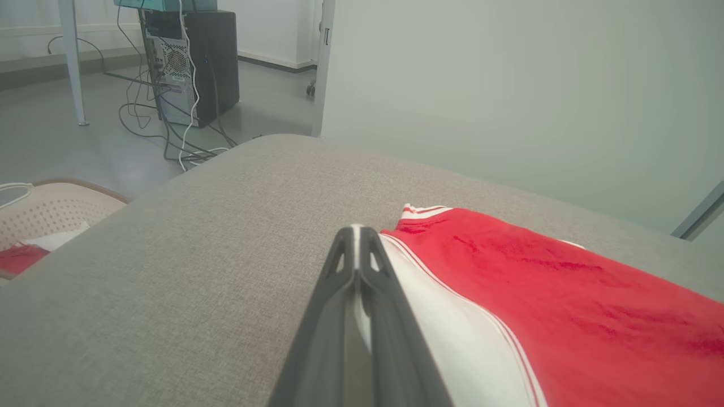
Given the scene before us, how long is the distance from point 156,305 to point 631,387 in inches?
12.29

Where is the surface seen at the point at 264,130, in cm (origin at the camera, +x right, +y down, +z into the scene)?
(-50.3, -45.8, 144.4)

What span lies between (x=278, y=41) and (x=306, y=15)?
332 mm

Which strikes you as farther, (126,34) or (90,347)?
(126,34)

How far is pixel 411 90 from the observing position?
2.175 ft

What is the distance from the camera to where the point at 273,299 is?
195 mm

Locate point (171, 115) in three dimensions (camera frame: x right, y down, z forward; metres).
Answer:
(-0.850, -0.464, 1.223)

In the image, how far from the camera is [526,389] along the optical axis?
0.154 meters

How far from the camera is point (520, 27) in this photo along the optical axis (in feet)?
1.762

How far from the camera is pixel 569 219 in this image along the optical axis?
13.80 inches

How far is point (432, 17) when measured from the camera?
56.8 cm

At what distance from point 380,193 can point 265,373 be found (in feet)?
0.715

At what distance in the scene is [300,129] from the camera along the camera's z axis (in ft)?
4.995

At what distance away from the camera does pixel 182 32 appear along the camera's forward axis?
99.0 centimetres

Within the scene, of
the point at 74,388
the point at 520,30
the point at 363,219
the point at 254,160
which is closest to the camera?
the point at 74,388

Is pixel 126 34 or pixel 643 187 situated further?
pixel 126 34

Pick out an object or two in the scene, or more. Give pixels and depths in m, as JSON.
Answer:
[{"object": "basket", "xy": [51, 211], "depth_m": 0.593}]

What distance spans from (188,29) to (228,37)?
0.382m
